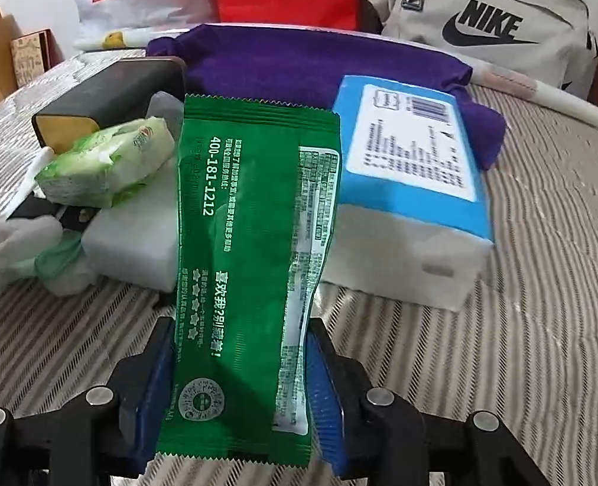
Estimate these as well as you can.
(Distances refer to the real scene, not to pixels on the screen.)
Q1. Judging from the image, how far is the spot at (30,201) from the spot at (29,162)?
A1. ~0.098 metres

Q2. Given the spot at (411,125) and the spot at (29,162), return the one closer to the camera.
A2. the spot at (411,125)

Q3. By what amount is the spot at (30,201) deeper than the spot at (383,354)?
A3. ~0.038 metres

